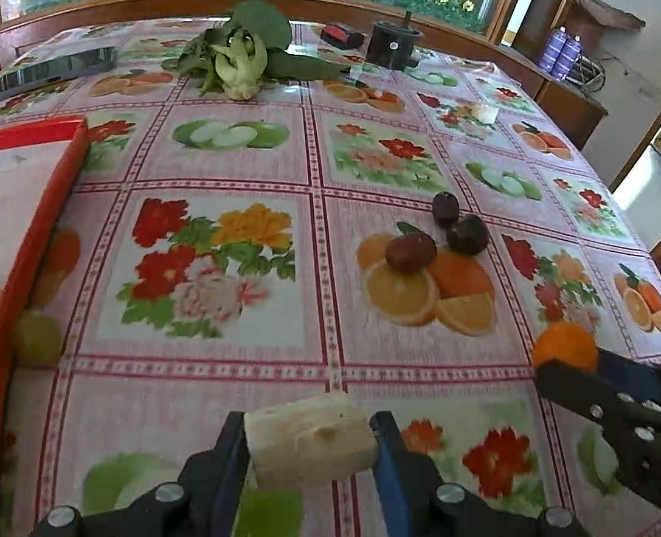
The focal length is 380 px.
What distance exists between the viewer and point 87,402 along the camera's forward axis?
123mm

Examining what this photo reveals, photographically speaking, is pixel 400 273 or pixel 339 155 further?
pixel 339 155

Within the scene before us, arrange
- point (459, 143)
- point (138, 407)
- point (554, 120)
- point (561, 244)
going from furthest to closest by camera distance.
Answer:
point (554, 120) > point (459, 143) > point (561, 244) > point (138, 407)

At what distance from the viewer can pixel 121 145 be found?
9.28 inches

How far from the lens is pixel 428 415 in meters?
0.155

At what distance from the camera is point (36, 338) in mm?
119

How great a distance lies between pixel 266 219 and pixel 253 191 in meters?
0.026

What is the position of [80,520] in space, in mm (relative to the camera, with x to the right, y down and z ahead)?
(-56, 55, 55)

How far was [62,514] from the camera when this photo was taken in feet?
0.174

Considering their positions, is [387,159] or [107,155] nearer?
[107,155]

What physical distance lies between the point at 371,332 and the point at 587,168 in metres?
0.421

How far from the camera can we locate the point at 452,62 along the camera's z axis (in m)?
0.547

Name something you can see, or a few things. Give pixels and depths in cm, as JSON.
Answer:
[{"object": "pale chunk", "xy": [312, 440], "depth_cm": 9.4}]

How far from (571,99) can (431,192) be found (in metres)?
1.426

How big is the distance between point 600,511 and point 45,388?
290 millimetres

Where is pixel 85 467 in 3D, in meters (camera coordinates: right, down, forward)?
(-0.095, 0.074, 0.106)

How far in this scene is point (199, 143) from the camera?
0.249 metres

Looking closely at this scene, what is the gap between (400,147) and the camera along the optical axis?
0.302 meters
